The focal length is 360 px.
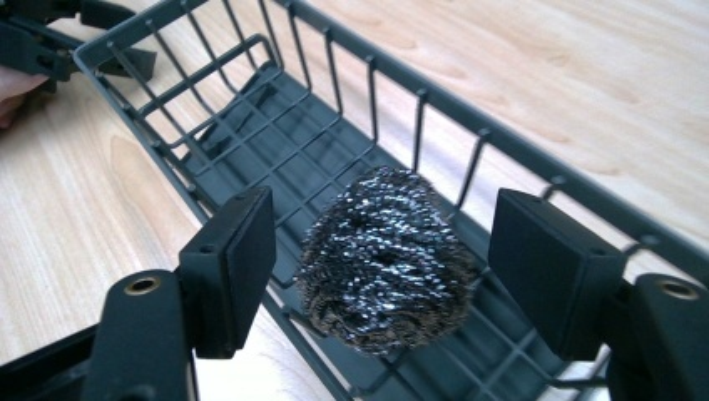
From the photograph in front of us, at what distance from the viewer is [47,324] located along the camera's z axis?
0.211m

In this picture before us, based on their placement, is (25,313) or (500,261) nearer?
(500,261)

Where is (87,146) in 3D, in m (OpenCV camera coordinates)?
(-0.203, -0.041, 0.275)

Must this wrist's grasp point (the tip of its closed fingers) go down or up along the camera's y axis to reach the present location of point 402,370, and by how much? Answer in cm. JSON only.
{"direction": "down", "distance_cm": 6.5}

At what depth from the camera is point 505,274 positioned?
95 millimetres

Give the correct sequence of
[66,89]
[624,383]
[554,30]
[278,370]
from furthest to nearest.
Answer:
1. [66,89]
2. [554,30]
3. [278,370]
4. [624,383]

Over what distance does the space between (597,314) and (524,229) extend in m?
0.023

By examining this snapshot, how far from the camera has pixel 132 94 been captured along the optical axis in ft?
0.975

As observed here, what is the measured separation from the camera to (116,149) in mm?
270

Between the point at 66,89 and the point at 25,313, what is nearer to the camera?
the point at 25,313

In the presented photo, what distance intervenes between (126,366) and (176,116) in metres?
0.272

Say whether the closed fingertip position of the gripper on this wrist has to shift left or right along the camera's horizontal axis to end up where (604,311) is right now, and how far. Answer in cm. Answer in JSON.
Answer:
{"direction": "right", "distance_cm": 3.9}

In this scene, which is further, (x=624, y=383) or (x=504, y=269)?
(x=504, y=269)

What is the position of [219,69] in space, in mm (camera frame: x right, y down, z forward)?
(-79, -77, 212)

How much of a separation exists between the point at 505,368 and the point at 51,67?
1.067ft

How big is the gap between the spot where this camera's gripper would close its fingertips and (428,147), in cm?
13.8

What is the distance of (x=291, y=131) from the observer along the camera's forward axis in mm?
217

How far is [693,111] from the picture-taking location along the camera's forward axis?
228 mm

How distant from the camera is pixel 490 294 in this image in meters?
0.163

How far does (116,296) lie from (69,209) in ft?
0.797

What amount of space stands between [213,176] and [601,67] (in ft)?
0.893

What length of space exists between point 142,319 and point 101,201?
0.783ft

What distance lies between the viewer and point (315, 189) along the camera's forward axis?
206 millimetres

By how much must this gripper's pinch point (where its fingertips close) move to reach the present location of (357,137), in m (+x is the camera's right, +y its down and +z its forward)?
(-0.007, -0.044, 0.104)

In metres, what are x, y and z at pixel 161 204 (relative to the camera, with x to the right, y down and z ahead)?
(-0.128, 0.003, 0.241)

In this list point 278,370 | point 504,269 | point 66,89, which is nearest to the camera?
point 504,269

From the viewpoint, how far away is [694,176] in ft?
0.682
